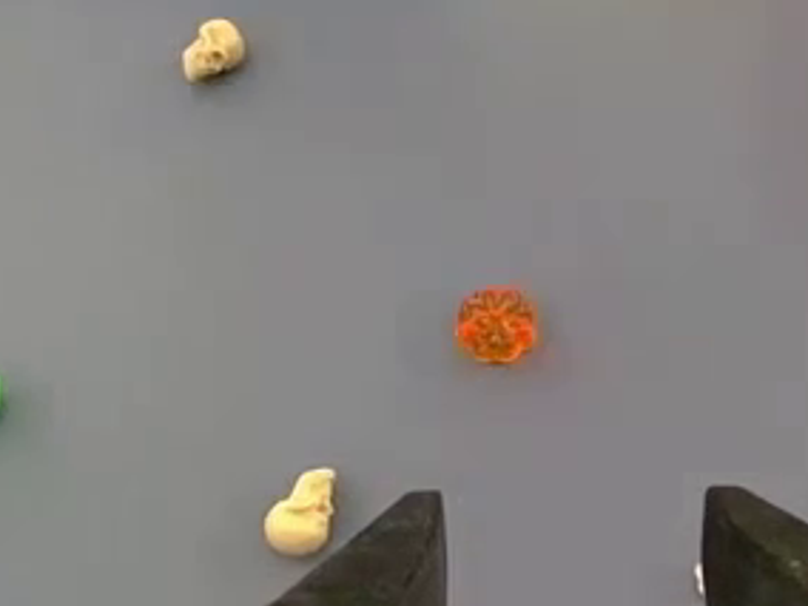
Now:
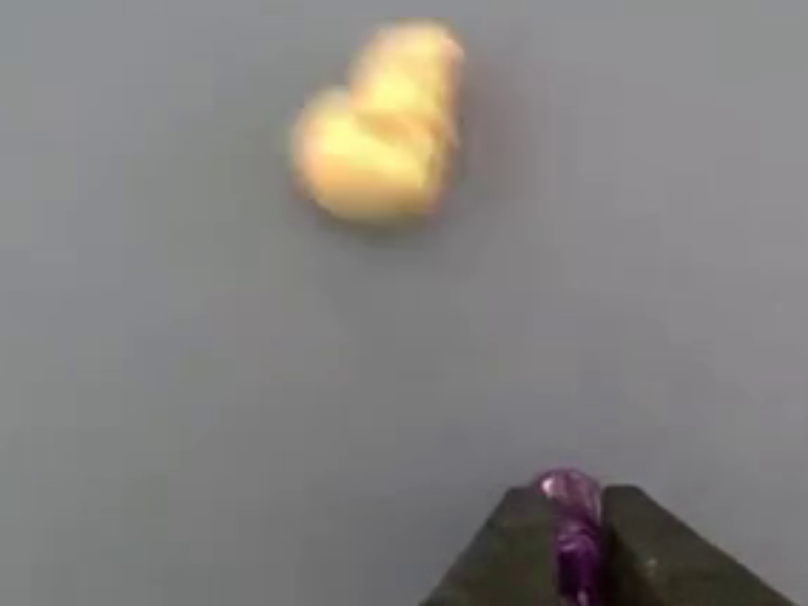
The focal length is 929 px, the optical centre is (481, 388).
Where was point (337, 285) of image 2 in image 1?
[285, 587]
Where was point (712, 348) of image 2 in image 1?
[462, 597]
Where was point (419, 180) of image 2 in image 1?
[316, 533]
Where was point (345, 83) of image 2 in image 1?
[288, 498]
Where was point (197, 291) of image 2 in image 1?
[221, 596]
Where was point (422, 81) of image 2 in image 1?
[316, 491]
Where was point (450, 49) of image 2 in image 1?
[330, 476]
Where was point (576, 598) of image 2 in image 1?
on the gripper
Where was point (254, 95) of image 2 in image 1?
[247, 505]
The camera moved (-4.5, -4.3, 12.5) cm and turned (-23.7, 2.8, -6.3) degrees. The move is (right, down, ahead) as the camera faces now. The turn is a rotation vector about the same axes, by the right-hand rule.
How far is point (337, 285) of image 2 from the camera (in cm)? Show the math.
In image 1: (285, 587)
Lens distortion: small
Corrected for the turn = (285, 587) rotated by (23.7, -2.8, 6.3) degrees = (236, 172)
Parallax in y = 172 − 285 = -113 px
Pixels from centre = 172 − 388 = -216 px
Depth = (focal length × move down − pixels from centre × move ahead) ÷ parallax = (929 × (-4.3) − (-216) × 12.5) ÷ (-113) = (-3994.7 − (-2700)) ÷ (-113) = -1294.7 ÷ (-113) = 11.5 cm
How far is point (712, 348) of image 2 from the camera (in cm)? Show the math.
In image 1: (462, 597)
Lens distortion: small
Corrected for the turn = (462, 597) rotated by (23.7, -2.8, 6.3) degrees = (415, 202)
Parallax in x = 415 − 712 = -297 px
Pixels from centre = 415 − 481 = -66 px
Depth = (focal length × move right − pixels from centre × move ahead) ÷ parallax = (929 × (-4.5) − (-66) × 12.5) ÷ (-297) = (-4180.5 − (-825)) ÷ (-297) = -3355.5 ÷ (-297) = 11.3 cm
